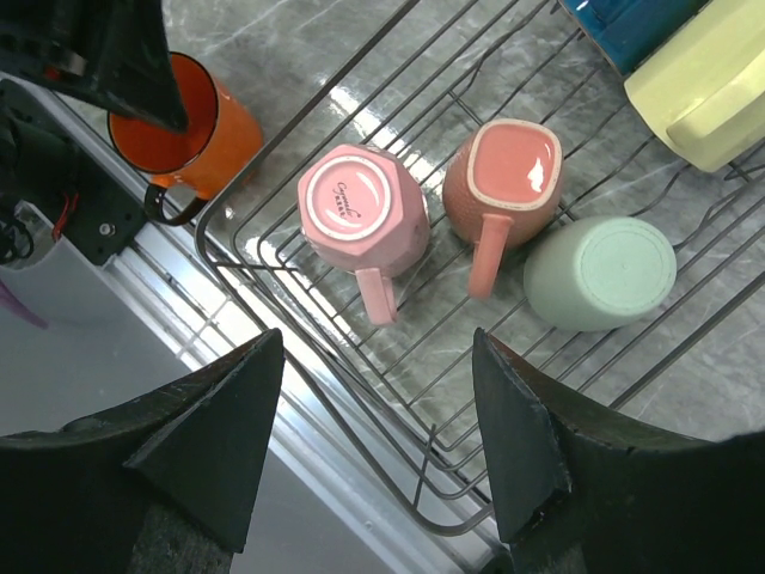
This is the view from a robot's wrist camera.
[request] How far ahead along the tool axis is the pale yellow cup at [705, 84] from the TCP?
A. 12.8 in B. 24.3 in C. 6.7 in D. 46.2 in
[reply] C. 6.7 in
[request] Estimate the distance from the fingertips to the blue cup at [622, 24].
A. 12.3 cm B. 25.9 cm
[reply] B. 25.9 cm
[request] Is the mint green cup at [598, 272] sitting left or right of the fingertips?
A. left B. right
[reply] B. right
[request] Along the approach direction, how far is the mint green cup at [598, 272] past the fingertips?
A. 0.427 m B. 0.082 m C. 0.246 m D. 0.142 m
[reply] B. 0.082 m
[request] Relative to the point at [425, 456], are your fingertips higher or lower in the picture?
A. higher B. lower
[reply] A. higher
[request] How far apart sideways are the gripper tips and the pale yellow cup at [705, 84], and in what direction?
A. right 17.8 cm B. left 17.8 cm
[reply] A. right 17.8 cm
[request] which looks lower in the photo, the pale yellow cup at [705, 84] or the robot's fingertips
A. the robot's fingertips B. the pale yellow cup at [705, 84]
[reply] A. the robot's fingertips
